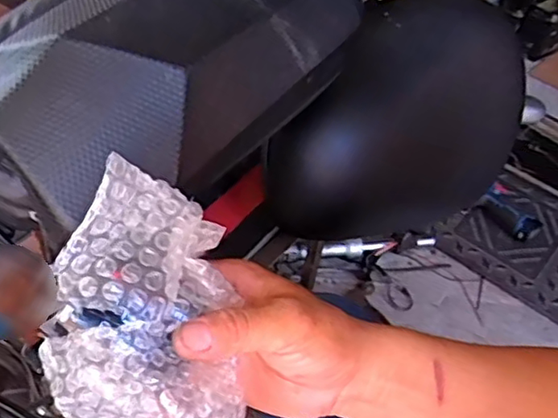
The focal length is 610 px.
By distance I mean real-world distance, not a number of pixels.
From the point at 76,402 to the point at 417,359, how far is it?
0.20m

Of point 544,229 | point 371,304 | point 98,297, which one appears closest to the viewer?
point 98,297

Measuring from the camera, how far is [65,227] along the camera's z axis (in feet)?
1.02

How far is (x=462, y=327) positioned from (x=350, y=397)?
0.82 meters

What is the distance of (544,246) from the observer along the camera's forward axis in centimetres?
123.5

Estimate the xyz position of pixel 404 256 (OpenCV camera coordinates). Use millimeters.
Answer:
(246, 95, 1219)

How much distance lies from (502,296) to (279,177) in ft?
2.68

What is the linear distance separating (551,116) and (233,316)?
1.39 meters

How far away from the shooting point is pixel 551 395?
0.40 metres

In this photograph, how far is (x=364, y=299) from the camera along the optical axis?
111.9cm

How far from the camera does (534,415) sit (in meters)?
0.40

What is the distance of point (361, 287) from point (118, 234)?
885 millimetres

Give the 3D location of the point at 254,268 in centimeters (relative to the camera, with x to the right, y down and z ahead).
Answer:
(-1.5, 3.6, 36.9)

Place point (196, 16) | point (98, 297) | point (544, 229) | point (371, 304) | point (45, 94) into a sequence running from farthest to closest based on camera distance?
point (544, 229)
point (371, 304)
point (196, 16)
point (45, 94)
point (98, 297)

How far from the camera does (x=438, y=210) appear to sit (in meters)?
0.63

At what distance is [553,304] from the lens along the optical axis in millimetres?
1183

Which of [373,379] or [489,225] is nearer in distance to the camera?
[373,379]

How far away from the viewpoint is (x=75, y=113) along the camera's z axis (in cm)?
31.6

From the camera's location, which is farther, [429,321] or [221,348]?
[429,321]

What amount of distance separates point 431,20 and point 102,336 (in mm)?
416

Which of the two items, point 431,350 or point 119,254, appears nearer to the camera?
point 119,254

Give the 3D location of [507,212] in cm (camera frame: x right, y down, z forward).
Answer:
(45.6, 0.8, 125.3)

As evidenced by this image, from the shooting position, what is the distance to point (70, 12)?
33.8 centimetres
